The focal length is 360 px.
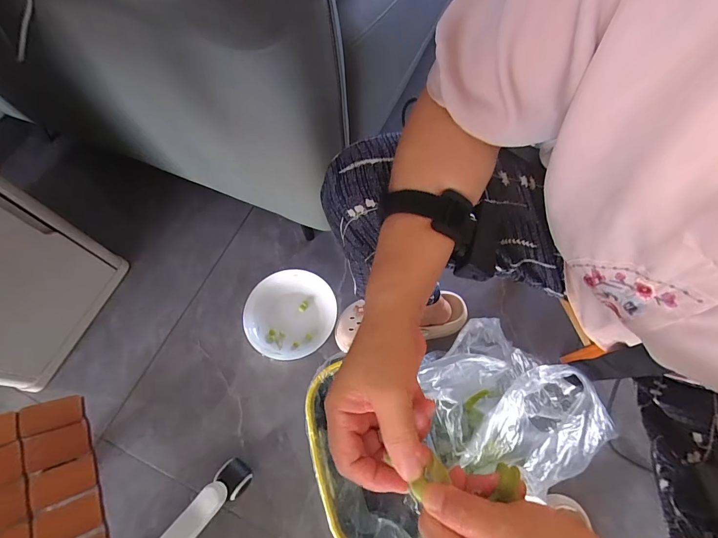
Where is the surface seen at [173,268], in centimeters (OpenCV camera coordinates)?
(-43.7, -0.1, 86.0)

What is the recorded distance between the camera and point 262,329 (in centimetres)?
72.0

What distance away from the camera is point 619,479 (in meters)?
0.602

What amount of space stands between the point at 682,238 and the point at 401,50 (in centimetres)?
64.5

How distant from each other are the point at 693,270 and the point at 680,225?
31 mm

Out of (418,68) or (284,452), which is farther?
(418,68)

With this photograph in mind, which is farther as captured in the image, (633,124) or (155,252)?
(155,252)

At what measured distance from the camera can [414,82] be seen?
2.874ft

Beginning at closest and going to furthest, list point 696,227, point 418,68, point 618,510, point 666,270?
point 696,227 → point 666,270 → point 618,510 → point 418,68

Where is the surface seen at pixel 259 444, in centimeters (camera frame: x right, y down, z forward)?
(-17.8, 31.4, 65.3)

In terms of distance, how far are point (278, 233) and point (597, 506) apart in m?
0.780

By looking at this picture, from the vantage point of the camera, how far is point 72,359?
2.398 feet

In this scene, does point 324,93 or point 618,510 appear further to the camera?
point 618,510

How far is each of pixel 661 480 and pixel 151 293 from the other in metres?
0.888

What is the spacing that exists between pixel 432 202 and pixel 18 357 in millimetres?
1164

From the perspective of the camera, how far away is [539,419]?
0.541 meters

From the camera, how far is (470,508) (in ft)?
0.694

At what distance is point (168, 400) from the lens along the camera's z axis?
27.18 inches

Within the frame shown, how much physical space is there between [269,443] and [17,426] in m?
0.427

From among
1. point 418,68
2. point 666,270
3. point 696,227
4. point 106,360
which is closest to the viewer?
point 696,227

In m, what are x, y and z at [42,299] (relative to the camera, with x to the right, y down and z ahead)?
(-0.798, 0.076, 0.920)

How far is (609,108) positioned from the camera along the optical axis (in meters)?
0.227

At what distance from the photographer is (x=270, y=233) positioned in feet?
2.780
